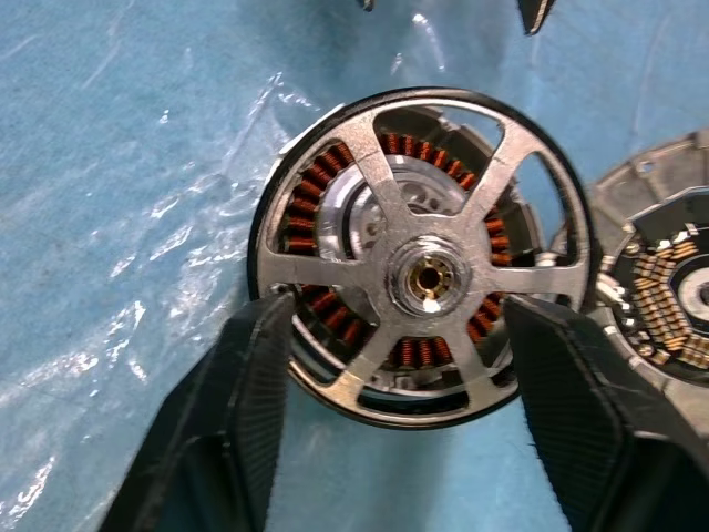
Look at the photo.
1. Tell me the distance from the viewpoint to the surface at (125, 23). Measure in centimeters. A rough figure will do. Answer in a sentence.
The camera is separated from the surface at (125, 23) by 16 centimeters.
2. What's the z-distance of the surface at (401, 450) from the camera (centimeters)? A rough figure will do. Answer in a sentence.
The surface at (401, 450) has a depth from the camera of 15 centimeters.
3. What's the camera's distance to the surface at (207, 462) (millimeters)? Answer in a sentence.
The estimated depth of the surface at (207, 462) from the camera is 61 millimeters.
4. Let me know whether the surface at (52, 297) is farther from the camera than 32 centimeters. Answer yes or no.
No
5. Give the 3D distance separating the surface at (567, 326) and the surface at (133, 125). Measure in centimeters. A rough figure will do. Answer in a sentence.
The surface at (133, 125) lies at a distance from the surface at (567, 326) of about 15 centimeters.
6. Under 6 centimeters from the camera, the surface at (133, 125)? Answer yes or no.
No
